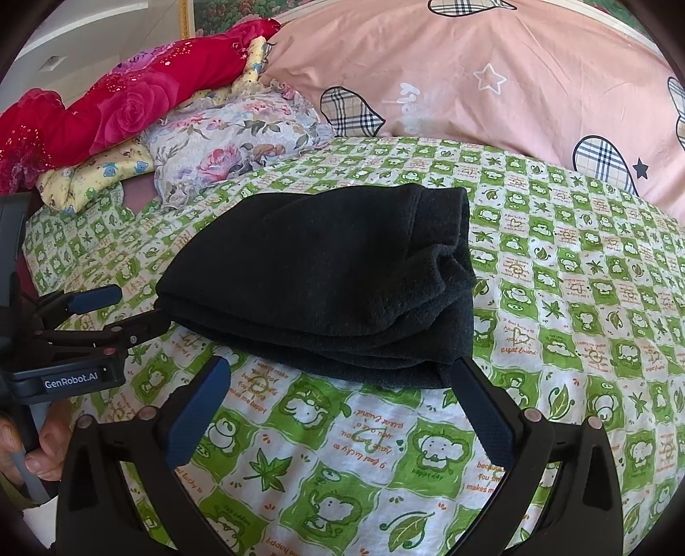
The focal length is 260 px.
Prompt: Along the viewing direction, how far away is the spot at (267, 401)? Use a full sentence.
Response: From the viewpoint of this photo, the spot at (267, 401) is 145mm away.

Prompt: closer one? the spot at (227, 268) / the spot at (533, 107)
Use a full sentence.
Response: Comparing how far the spot at (227, 268) and the spot at (533, 107) are from the camera, the nearer is the spot at (227, 268).

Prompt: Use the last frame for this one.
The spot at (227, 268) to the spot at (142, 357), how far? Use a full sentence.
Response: The distance separating the spot at (227, 268) and the spot at (142, 357) is roughly 111mm.

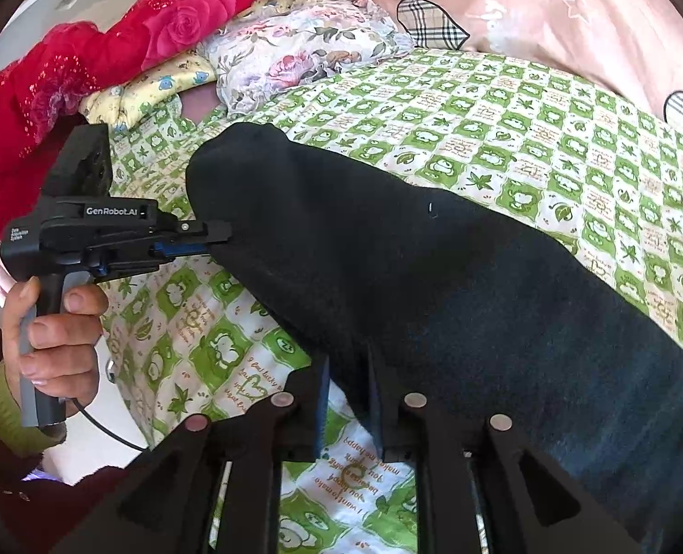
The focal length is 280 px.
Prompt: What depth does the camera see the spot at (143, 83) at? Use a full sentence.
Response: The camera is separated from the spot at (143, 83) by 325mm.

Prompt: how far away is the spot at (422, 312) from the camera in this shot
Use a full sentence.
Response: Measured from the camera, the spot at (422, 312) is 131mm away.

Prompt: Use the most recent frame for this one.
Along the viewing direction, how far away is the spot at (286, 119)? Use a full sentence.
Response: The distance between the lens and the spot at (286, 119) is 356mm.

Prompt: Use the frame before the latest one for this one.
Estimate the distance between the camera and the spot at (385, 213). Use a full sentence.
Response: From where the picture was taken, the spot at (385, 213) is about 161mm away.

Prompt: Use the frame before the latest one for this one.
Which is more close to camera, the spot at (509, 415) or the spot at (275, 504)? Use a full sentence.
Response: Measured from the camera, the closer of the spot at (509, 415) and the spot at (275, 504) is the spot at (509, 415).

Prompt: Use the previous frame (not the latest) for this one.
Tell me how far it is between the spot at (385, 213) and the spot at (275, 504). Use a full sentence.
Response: The real-world distance between the spot at (385, 213) and the spot at (275, 504) is approximately 180mm.

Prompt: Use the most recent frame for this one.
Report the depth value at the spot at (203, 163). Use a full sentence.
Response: The estimated depth of the spot at (203, 163) from the camera is 255mm.

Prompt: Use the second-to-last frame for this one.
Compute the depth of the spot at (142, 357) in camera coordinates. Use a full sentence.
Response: Judging by eye, the spot at (142, 357) is 166mm from the camera.

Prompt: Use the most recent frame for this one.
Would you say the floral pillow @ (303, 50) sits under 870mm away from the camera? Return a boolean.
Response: true

